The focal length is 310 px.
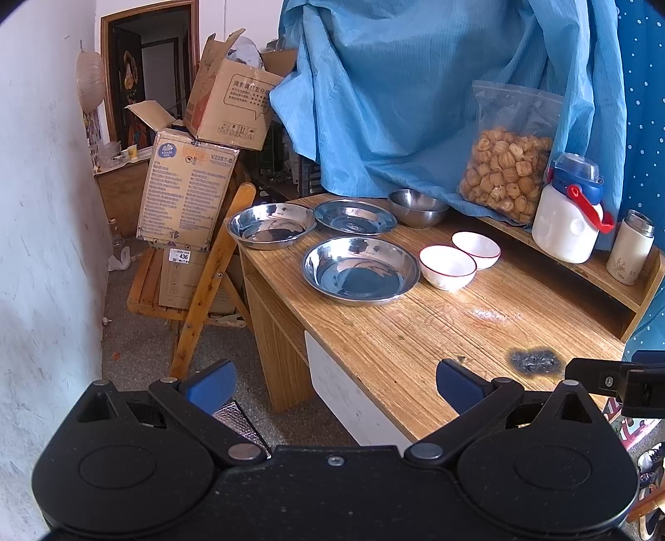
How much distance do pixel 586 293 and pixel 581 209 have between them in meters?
0.187

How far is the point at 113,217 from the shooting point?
2.153 m

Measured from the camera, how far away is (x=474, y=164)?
0.496 meters

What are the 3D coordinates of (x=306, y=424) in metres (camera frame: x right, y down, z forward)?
(-0.104, 0.488, 1.008)

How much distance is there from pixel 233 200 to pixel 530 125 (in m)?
0.644

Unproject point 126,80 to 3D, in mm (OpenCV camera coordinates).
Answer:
(-2589, -2511, 2545)

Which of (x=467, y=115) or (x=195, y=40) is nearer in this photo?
(x=467, y=115)

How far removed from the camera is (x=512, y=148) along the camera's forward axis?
423mm

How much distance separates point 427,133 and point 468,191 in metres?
0.183

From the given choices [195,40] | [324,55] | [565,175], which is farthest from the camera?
[195,40]

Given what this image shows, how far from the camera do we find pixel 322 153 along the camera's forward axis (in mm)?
659

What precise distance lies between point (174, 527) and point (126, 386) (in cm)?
141.4

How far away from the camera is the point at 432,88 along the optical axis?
0.515 metres

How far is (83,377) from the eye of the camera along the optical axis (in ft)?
2.907

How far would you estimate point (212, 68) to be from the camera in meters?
0.542

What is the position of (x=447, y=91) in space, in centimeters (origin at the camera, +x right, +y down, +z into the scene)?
(22.2, -38.4, 50.7)

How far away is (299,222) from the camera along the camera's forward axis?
58.0 cm

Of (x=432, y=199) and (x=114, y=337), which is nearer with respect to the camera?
(x=432, y=199)

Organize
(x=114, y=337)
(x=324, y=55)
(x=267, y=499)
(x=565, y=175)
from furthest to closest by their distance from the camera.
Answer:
(x=114, y=337)
(x=324, y=55)
(x=565, y=175)
(x=267, y=499)

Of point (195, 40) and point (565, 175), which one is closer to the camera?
point (565, 175)

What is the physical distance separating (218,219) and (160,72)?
4094 millimetres

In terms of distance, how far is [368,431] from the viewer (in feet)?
1.134

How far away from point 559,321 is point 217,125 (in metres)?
0.738
